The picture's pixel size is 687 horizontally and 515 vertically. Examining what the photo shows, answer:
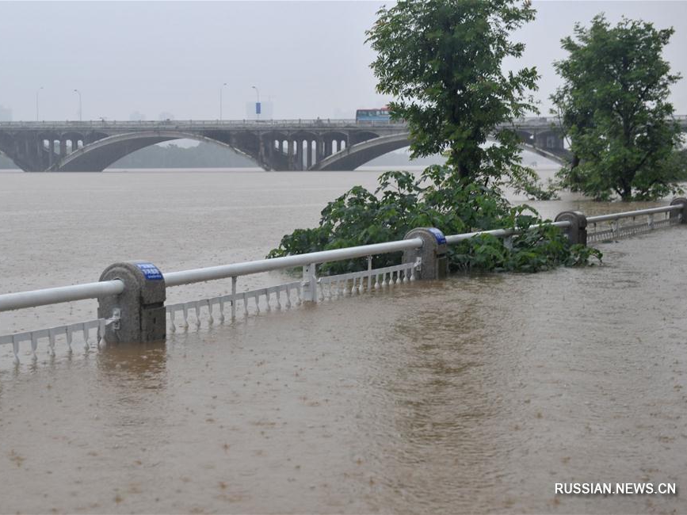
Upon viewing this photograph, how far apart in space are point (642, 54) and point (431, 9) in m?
21.5

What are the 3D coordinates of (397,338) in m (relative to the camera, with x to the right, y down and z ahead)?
(0.49, 0.74, 8.52)

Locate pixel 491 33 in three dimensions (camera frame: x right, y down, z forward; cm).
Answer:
(319, -482, 2017)

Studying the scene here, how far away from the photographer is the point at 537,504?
4.47m

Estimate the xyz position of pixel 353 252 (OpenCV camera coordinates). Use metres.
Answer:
(0.11, -0.06, 11.00)

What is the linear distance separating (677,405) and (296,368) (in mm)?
2812

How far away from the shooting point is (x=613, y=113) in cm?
3895

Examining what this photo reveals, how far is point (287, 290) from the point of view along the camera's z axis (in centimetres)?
1030

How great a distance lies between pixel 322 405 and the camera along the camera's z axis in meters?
6.19

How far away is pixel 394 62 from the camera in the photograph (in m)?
20.1

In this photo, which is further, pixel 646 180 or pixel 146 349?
pixel 646 180

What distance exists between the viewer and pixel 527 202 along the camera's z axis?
140ft

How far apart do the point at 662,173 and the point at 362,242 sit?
1154 inches

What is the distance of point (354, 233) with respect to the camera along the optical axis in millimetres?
14133

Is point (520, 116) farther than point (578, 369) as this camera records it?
Yes

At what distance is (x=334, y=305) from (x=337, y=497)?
595 centimetres

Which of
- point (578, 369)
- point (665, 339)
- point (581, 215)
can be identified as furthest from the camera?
point (581, 215)

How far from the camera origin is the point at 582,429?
564cm

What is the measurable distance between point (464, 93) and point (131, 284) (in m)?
13.3

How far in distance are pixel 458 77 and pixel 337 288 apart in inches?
367

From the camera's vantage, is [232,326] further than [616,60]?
No

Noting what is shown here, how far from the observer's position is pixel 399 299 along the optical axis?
35.5 ft

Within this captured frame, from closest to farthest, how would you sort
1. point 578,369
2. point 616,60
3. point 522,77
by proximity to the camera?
point 578,369, point 522,77, point 616,60
